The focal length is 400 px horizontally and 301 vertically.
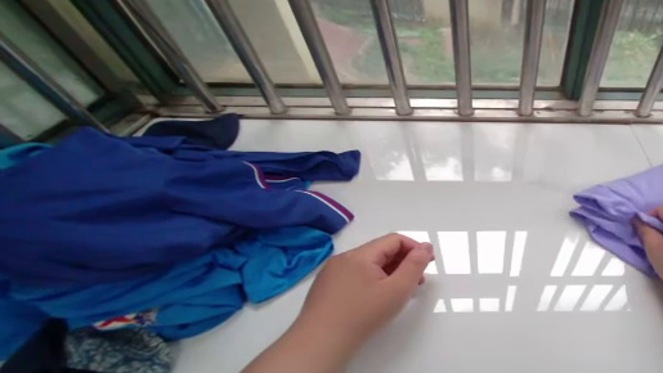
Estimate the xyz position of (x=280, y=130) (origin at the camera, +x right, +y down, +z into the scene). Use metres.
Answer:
(-0.073, -0.120, 0.741)

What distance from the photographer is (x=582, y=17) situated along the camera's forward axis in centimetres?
49.9

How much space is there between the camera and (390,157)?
76.5 centimetres

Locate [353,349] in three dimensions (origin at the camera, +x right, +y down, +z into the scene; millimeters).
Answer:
(17, 168, 335)

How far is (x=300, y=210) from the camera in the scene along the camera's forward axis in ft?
1.56

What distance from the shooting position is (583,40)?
1.684ft

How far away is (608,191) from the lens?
1.302 ft

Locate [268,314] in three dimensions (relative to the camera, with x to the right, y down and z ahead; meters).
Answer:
(-0.054, 0.165, 0.450)

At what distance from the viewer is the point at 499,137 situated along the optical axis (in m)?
0.67

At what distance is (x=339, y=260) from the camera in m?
0.38

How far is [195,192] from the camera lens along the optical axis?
44.3cm

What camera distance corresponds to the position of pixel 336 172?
0.57m
